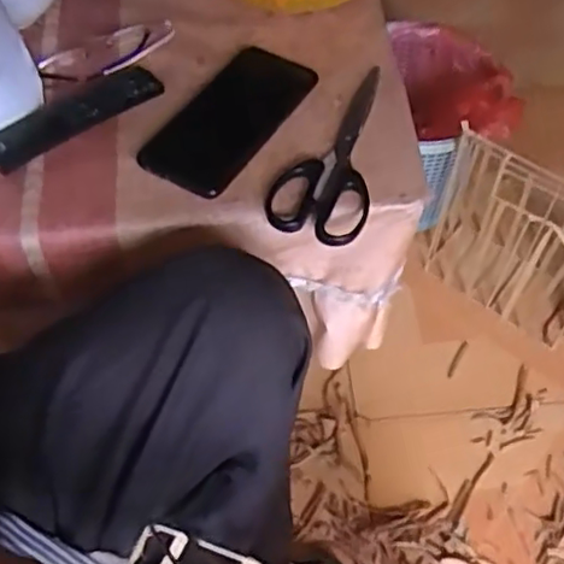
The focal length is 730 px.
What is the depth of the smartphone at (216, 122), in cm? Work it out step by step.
Opposite edges: (280, 55), (170, 182)
Real size across the line of sight: about 13.6 cm
Size in pixels = sqrt((280 - 170)^2 + (182 - 55)^2) = 168 px
Distance from the camera = focal length * real size / size in pixels = 730 * 13.6 / 168 = 59.1 cm
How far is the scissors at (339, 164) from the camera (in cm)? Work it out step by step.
Opposite edges: (379, 78), (265, 212)
Real size across the line of sight: about 14.1 cm
Size in pixels = sqrt((379 - 265)^2 + (212 - 78)^2) = 176 px
Distance from the camera = focal length * real size / size in pixels = 730 * 14.1 / 176 = 58.5 cm
